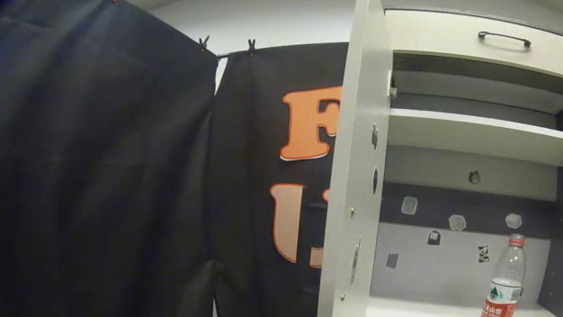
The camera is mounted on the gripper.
Input: Give the pixel coordinates of a white cabinet.
Output: [490, 136]
Input: How far into the scene is pixel [121, 224], counting from the camera? (in cm) Digits only.
Output: 72.9
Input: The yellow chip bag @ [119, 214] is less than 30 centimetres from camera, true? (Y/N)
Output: Yellow chip bag not visible
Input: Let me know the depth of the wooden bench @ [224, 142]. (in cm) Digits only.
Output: Wooden bench not visible
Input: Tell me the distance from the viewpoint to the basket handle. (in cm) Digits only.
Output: No basket handle in view
Input: Find the dark handle. Give the pixel, then the depth in cm.
Output: [504, 38], 43.3 centimetres
